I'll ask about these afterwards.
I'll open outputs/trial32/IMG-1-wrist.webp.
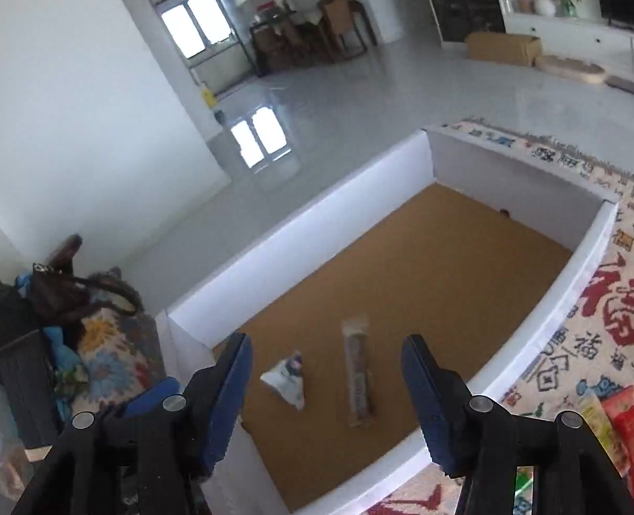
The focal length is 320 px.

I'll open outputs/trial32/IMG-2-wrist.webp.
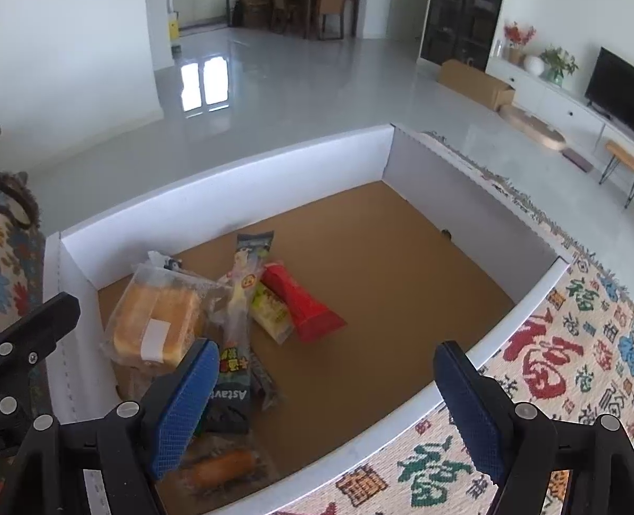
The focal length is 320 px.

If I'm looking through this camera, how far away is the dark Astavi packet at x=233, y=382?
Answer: 241 mm
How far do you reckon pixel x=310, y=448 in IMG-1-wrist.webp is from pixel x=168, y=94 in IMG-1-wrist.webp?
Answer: 1895 mm
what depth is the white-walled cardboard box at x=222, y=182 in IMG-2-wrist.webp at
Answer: 339 mm
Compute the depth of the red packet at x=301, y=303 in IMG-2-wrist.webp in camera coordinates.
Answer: 292 mm
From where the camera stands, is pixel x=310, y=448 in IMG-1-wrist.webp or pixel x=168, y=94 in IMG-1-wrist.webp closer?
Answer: pixel x=310, y=448 in IMG-1-wrist.webp
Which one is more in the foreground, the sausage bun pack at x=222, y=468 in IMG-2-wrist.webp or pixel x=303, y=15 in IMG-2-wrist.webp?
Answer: the sausage bun pack at x=222, y=468 in IMG-2-wrist.webp
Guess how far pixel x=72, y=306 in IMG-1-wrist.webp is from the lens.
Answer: 786 mm
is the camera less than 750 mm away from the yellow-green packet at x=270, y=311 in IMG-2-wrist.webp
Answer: yes
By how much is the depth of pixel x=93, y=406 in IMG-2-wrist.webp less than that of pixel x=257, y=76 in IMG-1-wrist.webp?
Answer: 4197 mm
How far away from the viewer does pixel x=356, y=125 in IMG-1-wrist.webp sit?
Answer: 2050 mm
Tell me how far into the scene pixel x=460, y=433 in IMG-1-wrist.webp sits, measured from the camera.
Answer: 66 mm
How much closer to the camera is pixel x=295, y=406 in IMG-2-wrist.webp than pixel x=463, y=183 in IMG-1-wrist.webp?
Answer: 174 mm
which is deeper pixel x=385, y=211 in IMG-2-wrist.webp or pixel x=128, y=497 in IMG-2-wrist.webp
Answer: pixel x=385, y=211 in IMG-2-wrist.webp
